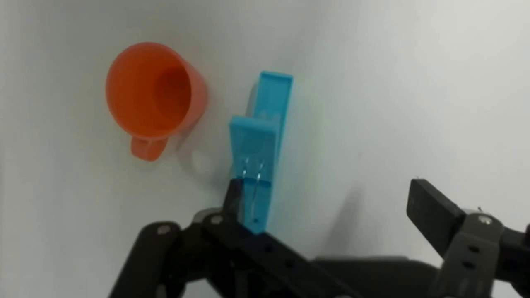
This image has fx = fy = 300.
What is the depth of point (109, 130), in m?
0.239
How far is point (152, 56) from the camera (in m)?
0.192
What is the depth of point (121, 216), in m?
0.249
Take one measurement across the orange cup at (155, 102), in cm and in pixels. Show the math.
Physical size ~ 5.8 cm
Edge pixels: (114, 59), (182, 130)
Apparent size = sqrt((182 - 114)**2 + (130 - 59)**2) = 98 px
